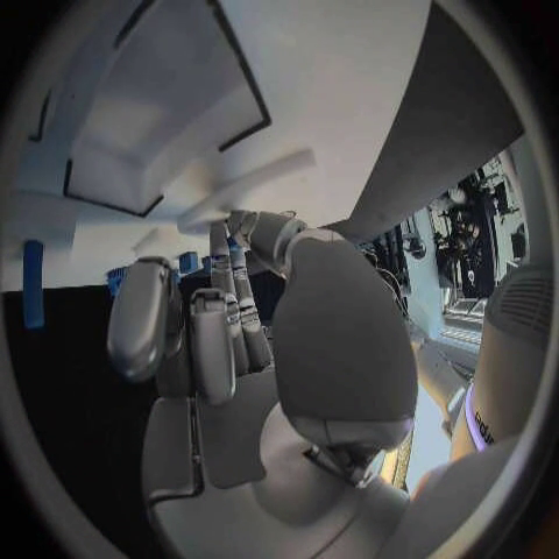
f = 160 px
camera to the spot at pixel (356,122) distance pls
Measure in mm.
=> 62 mm
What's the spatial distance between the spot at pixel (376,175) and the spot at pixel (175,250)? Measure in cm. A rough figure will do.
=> 22 cm
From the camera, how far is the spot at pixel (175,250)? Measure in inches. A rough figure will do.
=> 6 in
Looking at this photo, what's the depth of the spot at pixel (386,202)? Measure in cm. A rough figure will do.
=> 19 cm
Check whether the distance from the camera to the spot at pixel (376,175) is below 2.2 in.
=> no
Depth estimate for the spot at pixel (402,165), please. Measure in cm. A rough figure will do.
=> 11 cm
